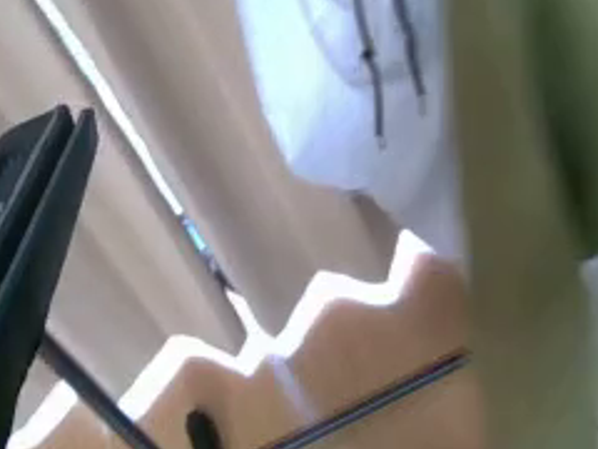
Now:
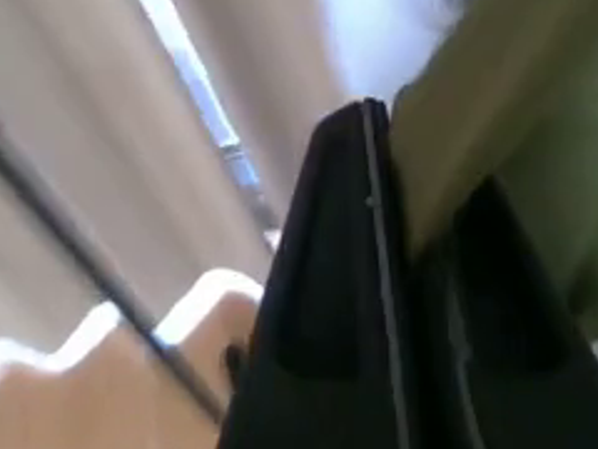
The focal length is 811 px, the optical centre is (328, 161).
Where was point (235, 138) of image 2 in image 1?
[179, 206]
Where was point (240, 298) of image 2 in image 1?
[202, 362]
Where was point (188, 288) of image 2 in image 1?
[151, 356]
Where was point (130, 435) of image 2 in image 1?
out of view
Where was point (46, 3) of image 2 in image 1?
out of view
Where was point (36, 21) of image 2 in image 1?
out of view
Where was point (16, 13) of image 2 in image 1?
out of view
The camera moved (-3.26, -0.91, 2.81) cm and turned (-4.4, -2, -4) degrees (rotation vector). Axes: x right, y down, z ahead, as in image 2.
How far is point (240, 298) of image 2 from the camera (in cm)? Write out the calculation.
Match in image 1: (202, 362)
Lens distortion: small
With the camera's turn undone = (202, 362) rotated by (4.4, 2, 4) degrees = (221, 288)
Disparity in x = 221 − 240 = -19 px
Pixels from centre = 221 − 328 = -107 px
Depth = (focal length × move right − pixels from centre × move ahead) / disparity = (811 × (-3.26) − (-107) × 2.81) / (-19) = (-2643.86 − (-300.67)) / (-19) = -2343.19 / (-19) = 123.3 cm
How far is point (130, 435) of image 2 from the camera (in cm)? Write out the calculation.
Match in image 1: out of view, so can't triangulate
Depth by eye ≈ 117.9 cm
